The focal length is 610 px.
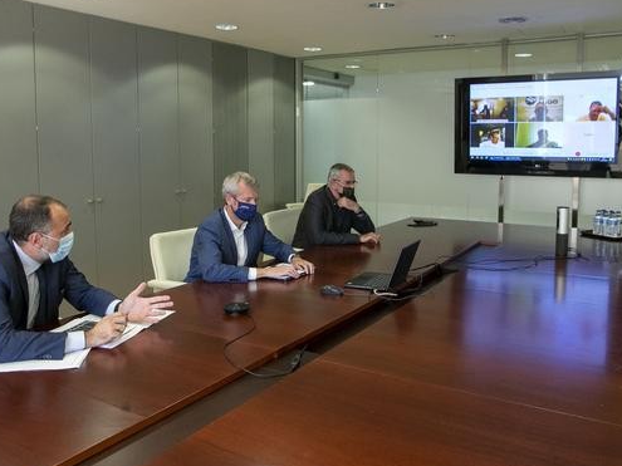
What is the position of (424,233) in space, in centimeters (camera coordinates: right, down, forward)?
(83, 0, 444)

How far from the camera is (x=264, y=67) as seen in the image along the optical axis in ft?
23.3

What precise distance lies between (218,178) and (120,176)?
128 centimetres

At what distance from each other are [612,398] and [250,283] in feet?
5.44

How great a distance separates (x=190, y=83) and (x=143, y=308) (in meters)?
4.40

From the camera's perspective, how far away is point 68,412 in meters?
1.49

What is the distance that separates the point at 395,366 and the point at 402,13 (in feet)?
12.5

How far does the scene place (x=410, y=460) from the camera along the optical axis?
1264mm

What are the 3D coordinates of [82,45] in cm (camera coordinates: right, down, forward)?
(-190, -156, 513)

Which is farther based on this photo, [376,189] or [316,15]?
[376,189]

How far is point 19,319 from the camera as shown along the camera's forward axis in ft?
6.97

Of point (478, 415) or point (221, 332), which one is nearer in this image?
point (478, 415)

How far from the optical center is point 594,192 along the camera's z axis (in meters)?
5.86

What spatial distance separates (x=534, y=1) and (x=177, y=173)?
3.61 meters

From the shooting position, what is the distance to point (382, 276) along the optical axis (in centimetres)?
291

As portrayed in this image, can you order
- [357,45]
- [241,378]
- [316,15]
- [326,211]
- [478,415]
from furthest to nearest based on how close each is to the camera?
[357,45]
[316,15]
[326,211]
[241,378]
[478,415]

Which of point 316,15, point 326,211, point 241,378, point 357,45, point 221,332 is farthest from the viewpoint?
point 357,45

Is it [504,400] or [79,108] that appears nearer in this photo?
[504,400]

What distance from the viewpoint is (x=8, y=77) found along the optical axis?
4660 millimetres

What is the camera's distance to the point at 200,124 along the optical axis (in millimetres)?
6358

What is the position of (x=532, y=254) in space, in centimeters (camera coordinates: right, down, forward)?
(133, 13, 364)

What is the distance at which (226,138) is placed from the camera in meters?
6.72

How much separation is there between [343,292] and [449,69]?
15.0ft
